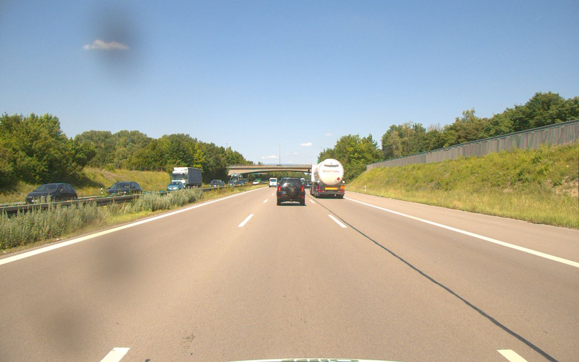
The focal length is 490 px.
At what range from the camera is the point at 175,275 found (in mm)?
7822

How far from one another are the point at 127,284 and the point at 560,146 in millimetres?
32032

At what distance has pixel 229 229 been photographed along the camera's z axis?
49.7ft

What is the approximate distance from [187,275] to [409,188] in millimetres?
48045

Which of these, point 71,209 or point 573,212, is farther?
point 573,212

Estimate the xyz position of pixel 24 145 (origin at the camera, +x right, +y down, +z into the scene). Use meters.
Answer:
(-32.72, -3.72, 59.09)

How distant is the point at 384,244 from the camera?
11.9 m

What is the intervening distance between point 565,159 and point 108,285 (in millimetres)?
30580

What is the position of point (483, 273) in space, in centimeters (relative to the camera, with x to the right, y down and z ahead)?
(318, 154, 820)

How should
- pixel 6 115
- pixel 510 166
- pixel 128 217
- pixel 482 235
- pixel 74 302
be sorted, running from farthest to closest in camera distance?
pixel 6 115 > pixel 510 166 > pixel 128 217 > pixel 482 235 > pixel 74 302

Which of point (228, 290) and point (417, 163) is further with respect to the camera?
point (417, 163)

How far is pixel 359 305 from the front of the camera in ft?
19.6

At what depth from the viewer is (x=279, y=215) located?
70.0ft

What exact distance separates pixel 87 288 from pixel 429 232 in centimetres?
1061

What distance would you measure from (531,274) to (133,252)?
25.4 ft

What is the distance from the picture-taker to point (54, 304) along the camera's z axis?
5.95 metres

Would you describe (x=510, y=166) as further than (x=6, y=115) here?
No

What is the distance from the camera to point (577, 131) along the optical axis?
1253 inches

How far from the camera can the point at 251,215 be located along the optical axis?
21.4 meters

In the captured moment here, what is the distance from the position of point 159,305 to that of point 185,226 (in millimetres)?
10293

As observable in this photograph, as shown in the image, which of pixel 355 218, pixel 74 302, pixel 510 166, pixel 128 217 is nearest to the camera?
pixel 74 302

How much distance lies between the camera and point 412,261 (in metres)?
9.51

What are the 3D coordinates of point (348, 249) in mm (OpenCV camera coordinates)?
(1200, 1524, 10868)
